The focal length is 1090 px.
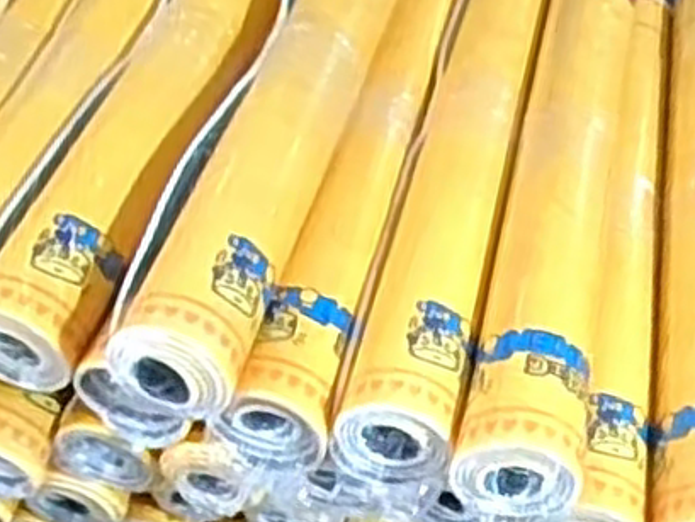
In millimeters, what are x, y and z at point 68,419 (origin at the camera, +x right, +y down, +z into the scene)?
(-156, 89, 615)

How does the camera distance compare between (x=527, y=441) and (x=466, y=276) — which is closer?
(x=527, y=441)

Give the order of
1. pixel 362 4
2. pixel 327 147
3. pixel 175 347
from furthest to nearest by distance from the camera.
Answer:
pixel 362 4 > pixel 327 147 > pixel 175 347

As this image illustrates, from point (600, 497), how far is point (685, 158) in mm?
282

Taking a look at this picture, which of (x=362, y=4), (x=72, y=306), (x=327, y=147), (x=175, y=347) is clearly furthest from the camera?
(x=362, y=4)

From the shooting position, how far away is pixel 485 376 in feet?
1.772

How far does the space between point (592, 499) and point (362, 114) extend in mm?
284

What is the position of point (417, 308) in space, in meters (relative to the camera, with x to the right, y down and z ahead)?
(0.036, 0.025, 0.561)

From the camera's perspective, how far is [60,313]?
1.851 ft

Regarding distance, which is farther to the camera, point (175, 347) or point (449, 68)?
point (449, 68)

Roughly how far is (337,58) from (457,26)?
128 millimetres

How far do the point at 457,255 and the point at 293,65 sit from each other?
15.3cm

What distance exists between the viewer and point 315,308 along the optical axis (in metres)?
0.577

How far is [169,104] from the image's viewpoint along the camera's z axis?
2.182 feet

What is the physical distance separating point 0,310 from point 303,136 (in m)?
0.196

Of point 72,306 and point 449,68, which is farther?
point 449,68

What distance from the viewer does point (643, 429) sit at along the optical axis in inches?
22.45

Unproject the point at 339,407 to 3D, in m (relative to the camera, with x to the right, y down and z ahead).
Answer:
(-0.004, 0.074, 0.548)

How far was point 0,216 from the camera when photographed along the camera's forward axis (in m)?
0.615

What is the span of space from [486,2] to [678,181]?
192 mm

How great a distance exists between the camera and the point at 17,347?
0.574 m

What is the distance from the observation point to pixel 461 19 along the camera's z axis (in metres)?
0.783

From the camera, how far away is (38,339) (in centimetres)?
55.8
